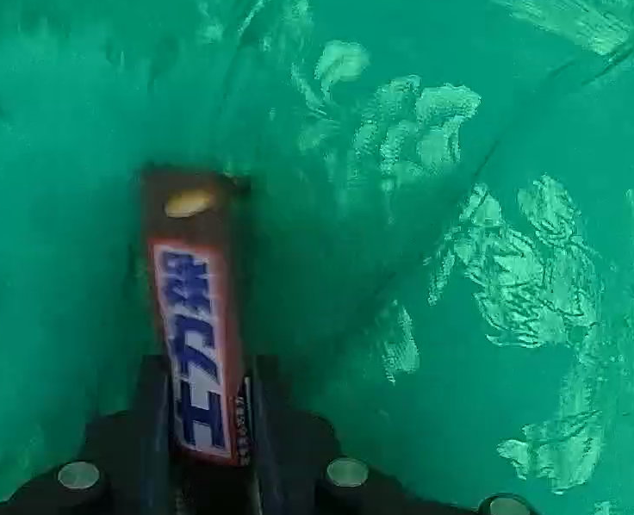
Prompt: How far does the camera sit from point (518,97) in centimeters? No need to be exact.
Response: Approx. 15 centimetres.

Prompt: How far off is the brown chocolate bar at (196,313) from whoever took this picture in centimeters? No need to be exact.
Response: Approx. 11 centimetres.

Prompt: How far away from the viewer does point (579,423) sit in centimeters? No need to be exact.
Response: Approx. 12 centimetres.

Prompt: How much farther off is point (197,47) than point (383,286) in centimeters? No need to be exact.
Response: Approx. 2 centimetres.

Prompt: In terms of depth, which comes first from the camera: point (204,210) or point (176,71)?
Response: Point (204,210).

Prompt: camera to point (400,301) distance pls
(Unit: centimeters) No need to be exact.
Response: Approx. 13 centimetres.

